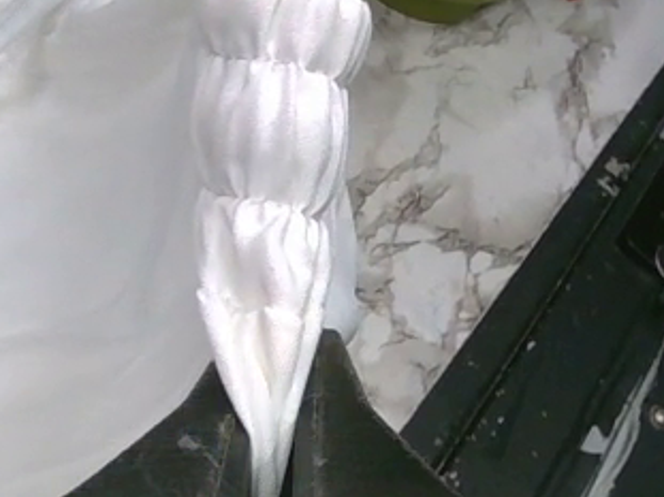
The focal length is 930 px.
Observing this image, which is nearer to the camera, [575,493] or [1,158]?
[1,158]

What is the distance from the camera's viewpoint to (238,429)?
100mm

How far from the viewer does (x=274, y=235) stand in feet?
0.34

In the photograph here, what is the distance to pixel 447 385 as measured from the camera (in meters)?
0.43

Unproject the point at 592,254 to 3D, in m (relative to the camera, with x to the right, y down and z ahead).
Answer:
(0.143, 0.003, 0.508)

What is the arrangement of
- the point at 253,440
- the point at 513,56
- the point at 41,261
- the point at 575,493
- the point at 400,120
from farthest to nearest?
the point at 513,56 → the point at 400,120 → the point at 575,493 → the point at 41,261 → the point at 253,440

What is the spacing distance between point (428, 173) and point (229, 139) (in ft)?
1.29

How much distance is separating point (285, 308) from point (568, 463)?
1.171ft

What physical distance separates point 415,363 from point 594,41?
302mm

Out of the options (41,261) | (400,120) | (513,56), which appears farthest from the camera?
(513,56)

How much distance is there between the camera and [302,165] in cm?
10.3

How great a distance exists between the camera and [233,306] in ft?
0.35

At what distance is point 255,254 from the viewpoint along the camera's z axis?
103 millimetres

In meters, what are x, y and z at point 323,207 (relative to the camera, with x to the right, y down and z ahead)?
(-0.001, -0.005, 0.107)

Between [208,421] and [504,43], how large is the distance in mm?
508

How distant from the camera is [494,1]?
56.1 centimetres

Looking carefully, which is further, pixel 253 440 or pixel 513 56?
pixel 513 56

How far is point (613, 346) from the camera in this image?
479 millimetres

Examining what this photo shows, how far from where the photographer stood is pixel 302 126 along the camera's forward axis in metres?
0.10

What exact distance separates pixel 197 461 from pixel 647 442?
40.7cm

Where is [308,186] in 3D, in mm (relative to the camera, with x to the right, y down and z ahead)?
(-3, -7, 104)

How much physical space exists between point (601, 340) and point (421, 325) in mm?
105
